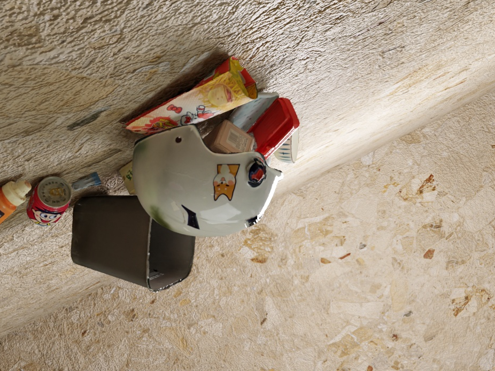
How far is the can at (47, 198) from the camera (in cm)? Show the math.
Endpoints: (60, 177), (40, 224)
Actual size ≈ 9.3 cm
Size in pixels = sqrt((60 - 40)^2 + (224 - 177)^2) = 51 px
Focal length ≈ 490 px
Depth = focal length * actual size / size in pixels = 490 * 9.3 / 51 = 89.4 cm
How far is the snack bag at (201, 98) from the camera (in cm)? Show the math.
Endpoints: (130, 130), (239, 61)
Actual size ≈ 20.8 cm
Size in pixels = sqrt((239 - 130)^2 + (130 - 61)^2) = 129 px
Depth = focal length * actual size / size in pixels = 490 * 20.8 / 129 = 79.0 cm
